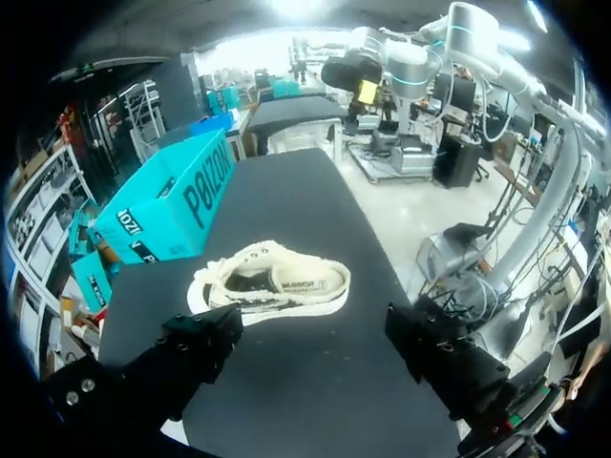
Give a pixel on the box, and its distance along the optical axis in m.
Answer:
[177, 200], 0.309 m

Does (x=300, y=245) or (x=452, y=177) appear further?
(x=452, y=177)

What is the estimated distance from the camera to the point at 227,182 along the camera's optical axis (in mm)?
607

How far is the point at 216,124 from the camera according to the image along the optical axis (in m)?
1.122

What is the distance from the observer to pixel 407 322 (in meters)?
0.081

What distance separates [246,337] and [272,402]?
0.364ft

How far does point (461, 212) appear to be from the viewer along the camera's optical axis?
1546 millimetres

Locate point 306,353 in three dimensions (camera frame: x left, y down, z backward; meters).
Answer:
(0.006, 0.174, -0.256)

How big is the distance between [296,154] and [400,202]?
1236 mm

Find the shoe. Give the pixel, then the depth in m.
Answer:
[278, 287], 0.248 m

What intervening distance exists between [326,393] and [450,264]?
2.893ft

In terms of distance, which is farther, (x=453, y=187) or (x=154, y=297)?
(x=453, y=187)

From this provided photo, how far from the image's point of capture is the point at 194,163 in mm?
374

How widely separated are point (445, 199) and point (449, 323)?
208.1 centimetres

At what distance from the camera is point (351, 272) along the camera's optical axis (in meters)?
0.356

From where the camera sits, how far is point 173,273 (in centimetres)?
36.0

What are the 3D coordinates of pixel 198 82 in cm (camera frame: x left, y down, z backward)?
(94.0, -126.0, -113.0)

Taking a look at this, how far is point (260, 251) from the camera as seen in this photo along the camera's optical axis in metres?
0.262

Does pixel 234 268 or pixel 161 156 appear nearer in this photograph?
pixel 234 268
